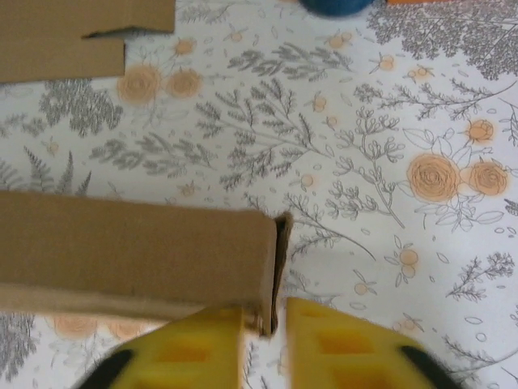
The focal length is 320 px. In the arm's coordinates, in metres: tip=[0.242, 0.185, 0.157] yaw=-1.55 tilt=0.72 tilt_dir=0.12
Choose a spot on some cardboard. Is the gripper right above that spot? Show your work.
Cardboard: at (49, 42)
Where the gripper would land: (281, 296)
Gap right in the picture ≈ -0.206 m
Gap up in the picture ≈ 0.226 m
Picture right, in the arm's axes = (cos(yaw), sin(yaw)) = (cos(-1.55), sin(-1.55)) = (0.021, -1.000)
Picture up, in the arm's axes = (-sin(yaw), cos(yaw)) = (1.000, 0.021)
Move = gap right × picture right + gap up × picture up = -0.206 × (0.021, -1.000) + 0.226 × (1.000, 0.021) = (0.222, 0.211) m
Goal = tip + move = (0.242, 0.185) + (0.222, 0.211) = (0.464, 0.396) m
Distance to move = √(0.222² + 0.211²) = 0.306 m
Lined up (within 0.02 m)? 0.306 ≥ 0.02, so no
